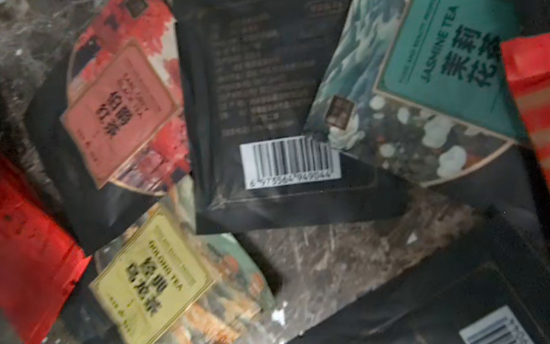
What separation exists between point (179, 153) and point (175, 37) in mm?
44

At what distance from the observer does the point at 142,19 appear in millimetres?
177

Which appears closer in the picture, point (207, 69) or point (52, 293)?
point (207, 69)

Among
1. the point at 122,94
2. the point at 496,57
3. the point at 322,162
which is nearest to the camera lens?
the point at 496,57

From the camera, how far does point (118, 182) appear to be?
18.1 cm

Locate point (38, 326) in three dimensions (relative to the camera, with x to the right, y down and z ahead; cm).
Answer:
(-10.8, 6.5, 19.0)

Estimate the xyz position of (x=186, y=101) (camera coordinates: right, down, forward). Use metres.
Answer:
(-0.036, -0.026, 0.168)

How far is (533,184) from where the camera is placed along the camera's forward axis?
5.38 inches

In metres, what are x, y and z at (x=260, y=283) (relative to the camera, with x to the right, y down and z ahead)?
(-0.006, 0.039, 0.166)

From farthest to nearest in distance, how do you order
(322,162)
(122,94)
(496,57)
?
(122,94) → (322,162) → (496,57)

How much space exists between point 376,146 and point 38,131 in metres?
0.153

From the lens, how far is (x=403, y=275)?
151mm

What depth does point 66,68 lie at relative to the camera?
0.631 ft

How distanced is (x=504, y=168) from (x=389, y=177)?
0.110ft

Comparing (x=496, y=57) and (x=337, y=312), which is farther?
(x=337, y=312)

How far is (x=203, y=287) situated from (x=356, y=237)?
0.204 ft

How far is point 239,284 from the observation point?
16.8cm

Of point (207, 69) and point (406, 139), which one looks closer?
point (406, 139)

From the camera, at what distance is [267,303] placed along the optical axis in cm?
16.7

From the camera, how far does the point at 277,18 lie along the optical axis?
0.158 m

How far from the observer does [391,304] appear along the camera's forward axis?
0.153 metres

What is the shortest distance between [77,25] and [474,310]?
0.191m
